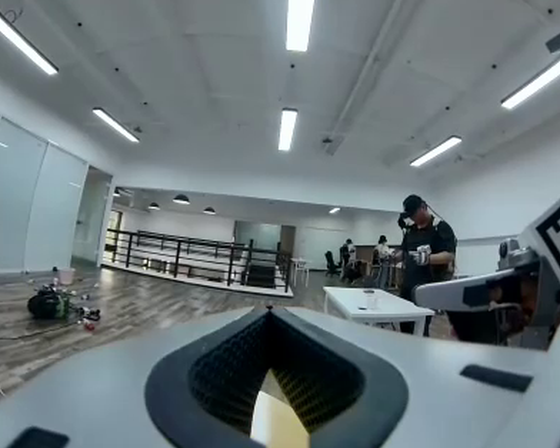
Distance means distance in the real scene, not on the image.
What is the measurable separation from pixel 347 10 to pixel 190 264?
5578 mm

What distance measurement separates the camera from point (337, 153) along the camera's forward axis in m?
4.928

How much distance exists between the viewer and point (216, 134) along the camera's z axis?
4706 mm

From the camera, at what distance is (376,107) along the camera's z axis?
323.7cm

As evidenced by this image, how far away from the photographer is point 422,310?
135.7 cm

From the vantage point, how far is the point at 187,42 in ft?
7.397

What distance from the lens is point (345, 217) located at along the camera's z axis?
553.1 cm

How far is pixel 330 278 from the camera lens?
5.609 metres

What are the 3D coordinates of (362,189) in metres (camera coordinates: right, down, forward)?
(1.953, -0.811, 4.942)

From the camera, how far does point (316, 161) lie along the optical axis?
4909 mm

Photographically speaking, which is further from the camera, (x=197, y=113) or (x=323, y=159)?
(x=323, y=159)

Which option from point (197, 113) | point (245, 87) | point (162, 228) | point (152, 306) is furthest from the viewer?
point (162, 228)

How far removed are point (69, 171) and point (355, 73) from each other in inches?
212.11

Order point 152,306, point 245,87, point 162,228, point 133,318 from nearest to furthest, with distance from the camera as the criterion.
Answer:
point 133,318 < point 152,306 < point 245,87 < point 162,228

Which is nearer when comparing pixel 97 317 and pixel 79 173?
pixel 97 317

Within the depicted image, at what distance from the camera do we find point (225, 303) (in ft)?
11.683

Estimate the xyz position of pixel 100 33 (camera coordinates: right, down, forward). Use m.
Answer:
(-2.545, -2.691, 1.809)

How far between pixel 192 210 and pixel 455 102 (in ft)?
19.616

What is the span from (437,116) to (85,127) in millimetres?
6781

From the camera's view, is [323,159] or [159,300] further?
[323,159]

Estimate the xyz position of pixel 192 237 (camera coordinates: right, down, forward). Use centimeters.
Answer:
(-226.7, 37.4, 534.7)

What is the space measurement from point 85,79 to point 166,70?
1.728 metres

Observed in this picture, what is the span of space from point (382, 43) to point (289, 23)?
1.476 m
